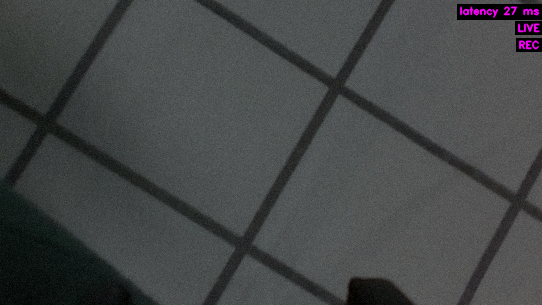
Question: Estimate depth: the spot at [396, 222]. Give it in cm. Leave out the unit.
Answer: 17.5

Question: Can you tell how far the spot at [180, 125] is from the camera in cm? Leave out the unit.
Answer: 16.5

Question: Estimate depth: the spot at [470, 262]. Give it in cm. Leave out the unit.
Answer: 17.8

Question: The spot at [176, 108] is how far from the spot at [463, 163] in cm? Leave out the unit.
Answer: 6.3

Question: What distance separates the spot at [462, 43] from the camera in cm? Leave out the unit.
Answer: 18.0

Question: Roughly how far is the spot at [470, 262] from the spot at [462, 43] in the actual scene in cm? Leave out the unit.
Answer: 4.7

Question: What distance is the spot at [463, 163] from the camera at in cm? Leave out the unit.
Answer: 17.9

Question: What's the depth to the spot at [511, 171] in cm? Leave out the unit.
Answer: 18.1

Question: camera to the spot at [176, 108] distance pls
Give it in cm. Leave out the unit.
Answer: 16.5

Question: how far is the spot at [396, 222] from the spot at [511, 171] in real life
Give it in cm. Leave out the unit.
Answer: 2.8

